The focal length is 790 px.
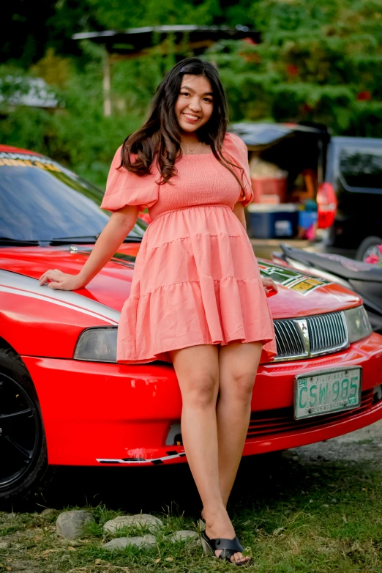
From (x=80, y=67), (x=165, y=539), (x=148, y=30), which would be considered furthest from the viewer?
(x=80, y=67)

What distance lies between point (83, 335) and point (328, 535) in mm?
1216

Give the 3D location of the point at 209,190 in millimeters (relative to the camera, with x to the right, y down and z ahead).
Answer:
(69, -355, 2932)

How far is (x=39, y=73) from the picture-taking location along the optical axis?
63.9 ft

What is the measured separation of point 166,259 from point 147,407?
1.79ft

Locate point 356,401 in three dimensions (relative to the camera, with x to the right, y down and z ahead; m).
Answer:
(0.72, 0.50, 3.44)

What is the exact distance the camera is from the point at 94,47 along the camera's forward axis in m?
16.2

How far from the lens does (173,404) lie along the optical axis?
115 inches

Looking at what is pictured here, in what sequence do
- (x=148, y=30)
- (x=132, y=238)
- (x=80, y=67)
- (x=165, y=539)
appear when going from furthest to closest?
(x=80, y=67) > (x=148, y=30) > (x=132, y=238) > (x=165, y=539)

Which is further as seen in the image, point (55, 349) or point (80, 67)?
point (80, 67)

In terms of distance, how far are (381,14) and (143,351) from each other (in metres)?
14.1

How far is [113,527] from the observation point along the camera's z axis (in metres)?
3.05

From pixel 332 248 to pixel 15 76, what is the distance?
25.0 feet

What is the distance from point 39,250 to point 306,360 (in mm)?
1322

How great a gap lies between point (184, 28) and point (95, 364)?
12.6 m

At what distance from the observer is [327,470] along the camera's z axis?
394 centimetres

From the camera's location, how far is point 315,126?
11.3 metres

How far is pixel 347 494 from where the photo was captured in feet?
11.6

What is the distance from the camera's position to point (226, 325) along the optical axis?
2.84 meters

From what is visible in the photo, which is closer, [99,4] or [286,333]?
[286,333]

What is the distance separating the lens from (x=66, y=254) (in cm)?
360

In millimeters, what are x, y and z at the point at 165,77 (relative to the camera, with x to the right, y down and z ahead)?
(-102, -819, 3092)

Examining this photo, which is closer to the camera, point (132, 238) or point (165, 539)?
point (165, 539)
